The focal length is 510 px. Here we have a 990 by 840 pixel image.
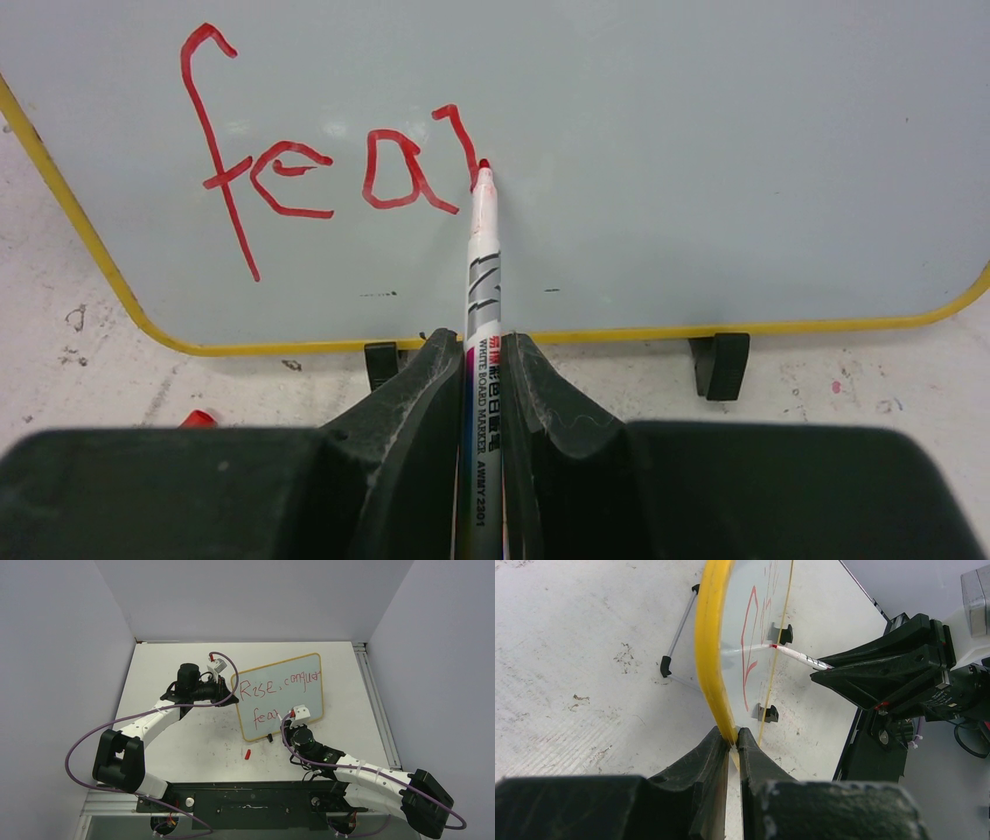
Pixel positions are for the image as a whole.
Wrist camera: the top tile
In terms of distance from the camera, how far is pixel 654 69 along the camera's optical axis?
6.06 inches

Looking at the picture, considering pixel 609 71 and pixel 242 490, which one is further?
pixel 609 71

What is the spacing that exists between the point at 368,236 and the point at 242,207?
48mm

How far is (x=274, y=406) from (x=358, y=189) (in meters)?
0.123

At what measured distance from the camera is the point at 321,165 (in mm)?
176

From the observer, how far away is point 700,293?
0.648 ft

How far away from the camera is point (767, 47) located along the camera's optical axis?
14.9cm

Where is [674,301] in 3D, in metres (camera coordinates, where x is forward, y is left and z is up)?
(0.200, -0.073, -0.009)

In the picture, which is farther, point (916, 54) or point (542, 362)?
point (916, 54)

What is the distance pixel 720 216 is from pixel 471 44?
0.104 metres

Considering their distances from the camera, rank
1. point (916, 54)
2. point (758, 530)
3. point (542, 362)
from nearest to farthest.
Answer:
point (758, 530), point (542, 362), point (916, 54)

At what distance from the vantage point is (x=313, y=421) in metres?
0.236

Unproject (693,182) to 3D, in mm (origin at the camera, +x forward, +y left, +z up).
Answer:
(173, -69, 33)

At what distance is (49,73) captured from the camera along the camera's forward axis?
0.163m

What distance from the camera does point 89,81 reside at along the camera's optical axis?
164 mm

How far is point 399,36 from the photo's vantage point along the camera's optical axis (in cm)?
15.2

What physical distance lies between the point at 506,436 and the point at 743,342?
0.443 feet

